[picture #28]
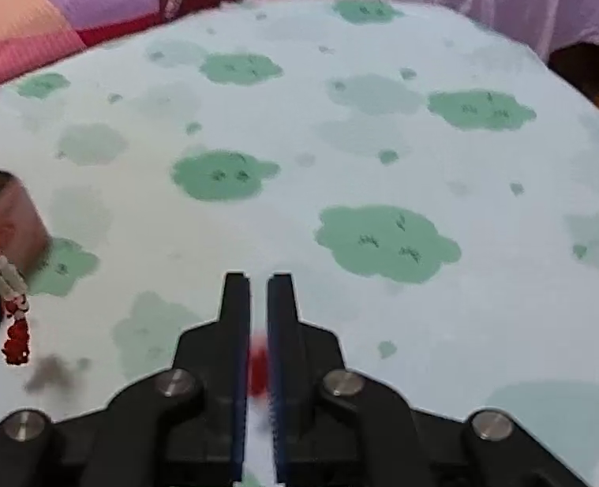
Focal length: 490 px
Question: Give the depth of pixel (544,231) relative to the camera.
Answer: Approx. 220 mm.

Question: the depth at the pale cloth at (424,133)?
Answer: Approx. 280 mm.

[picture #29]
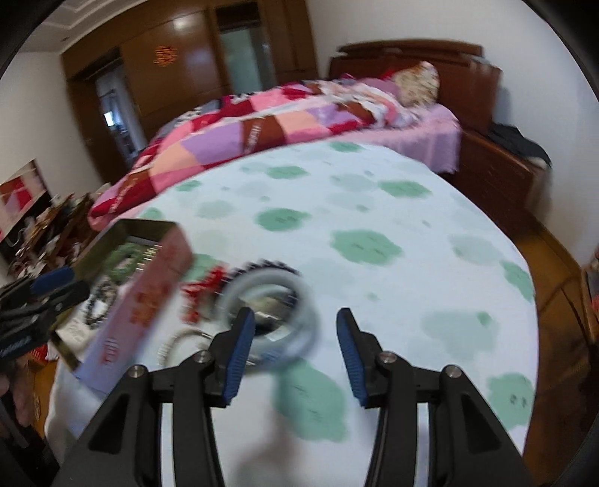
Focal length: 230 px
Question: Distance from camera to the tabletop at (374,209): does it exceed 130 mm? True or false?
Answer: True.

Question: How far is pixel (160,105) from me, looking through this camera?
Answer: Approx. 2210 mm.

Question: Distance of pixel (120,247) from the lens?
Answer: Approx. 264 mm.

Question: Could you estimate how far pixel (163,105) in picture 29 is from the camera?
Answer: Approx. 2229 mm.

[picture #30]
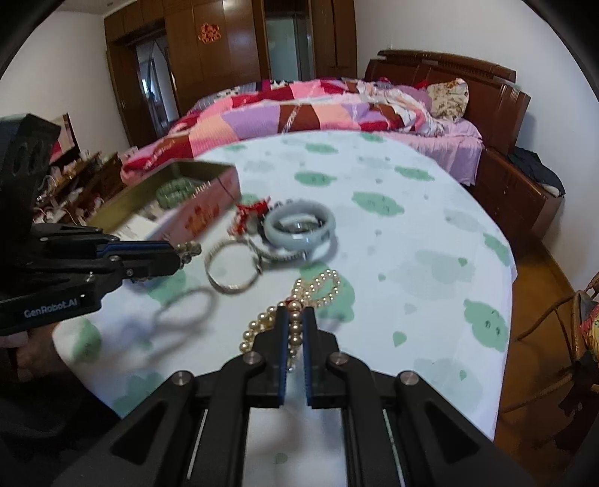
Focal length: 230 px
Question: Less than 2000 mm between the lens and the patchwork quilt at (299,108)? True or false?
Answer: True.

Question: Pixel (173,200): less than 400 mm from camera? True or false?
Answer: True.

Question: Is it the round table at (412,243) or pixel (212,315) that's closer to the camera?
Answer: Pixel (212,315).

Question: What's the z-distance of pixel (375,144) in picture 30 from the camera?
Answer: Approx. 413 mm.

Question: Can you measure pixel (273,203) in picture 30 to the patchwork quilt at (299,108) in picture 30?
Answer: Approx. 835 mm.

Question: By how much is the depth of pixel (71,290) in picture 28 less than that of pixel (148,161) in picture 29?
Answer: 717 mm.

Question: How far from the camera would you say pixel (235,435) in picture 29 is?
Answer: Approx. 117 mm.

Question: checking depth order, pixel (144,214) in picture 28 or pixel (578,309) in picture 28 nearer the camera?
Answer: Pixel (578,309) in picture 28.

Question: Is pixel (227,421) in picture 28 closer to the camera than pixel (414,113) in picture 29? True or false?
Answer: True.

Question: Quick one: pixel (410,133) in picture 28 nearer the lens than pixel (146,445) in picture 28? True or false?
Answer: False.

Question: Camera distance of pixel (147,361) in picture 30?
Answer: Approx. 149 mm.

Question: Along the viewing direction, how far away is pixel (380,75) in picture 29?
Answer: Approx. 1381 mm.

